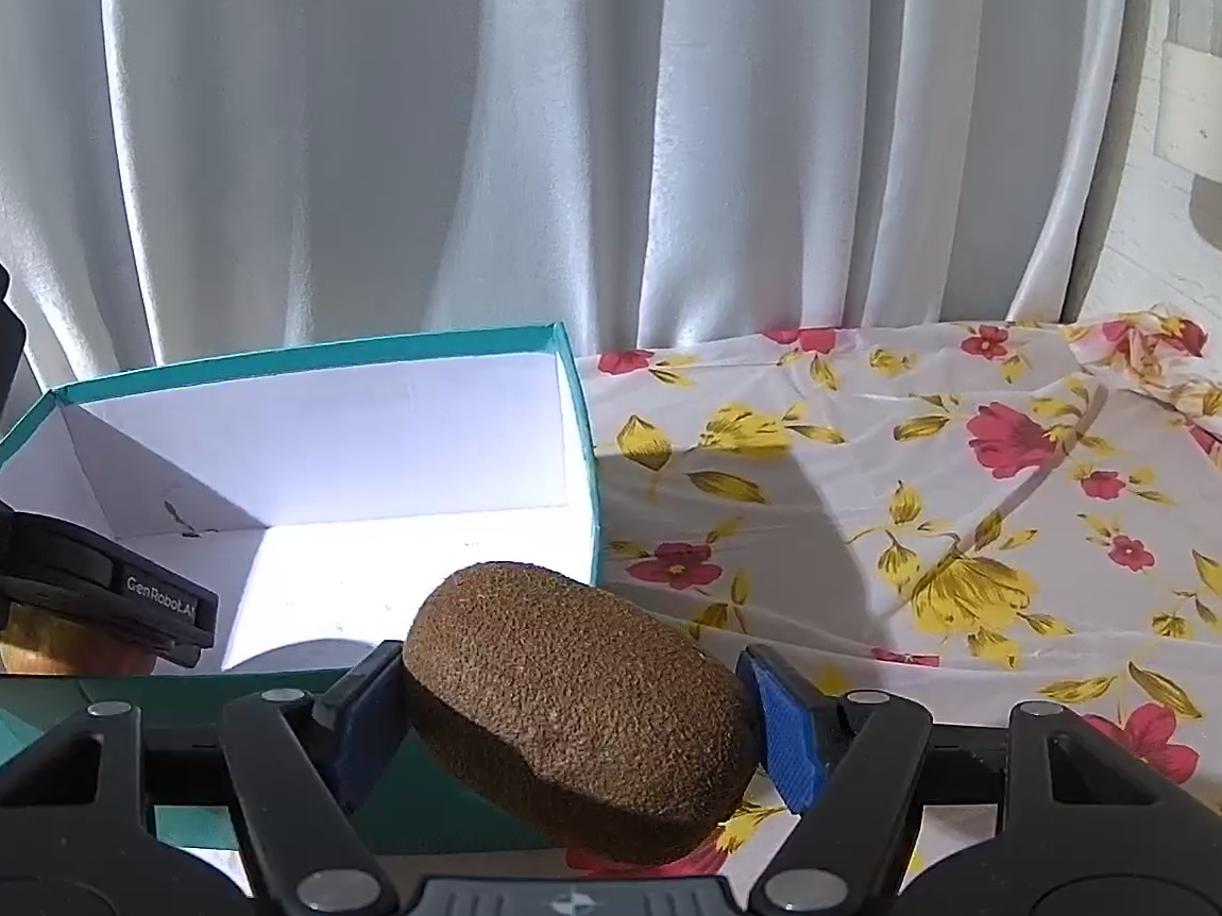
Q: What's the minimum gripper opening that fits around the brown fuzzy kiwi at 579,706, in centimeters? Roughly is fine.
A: My estimate is 4 cm.
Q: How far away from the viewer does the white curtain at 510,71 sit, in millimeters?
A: Looks like 439 mm.
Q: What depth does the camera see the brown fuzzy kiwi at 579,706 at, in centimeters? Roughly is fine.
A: 11 cm or so.
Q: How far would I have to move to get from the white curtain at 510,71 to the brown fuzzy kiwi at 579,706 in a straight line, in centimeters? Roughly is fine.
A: Estimated: 43 cm.
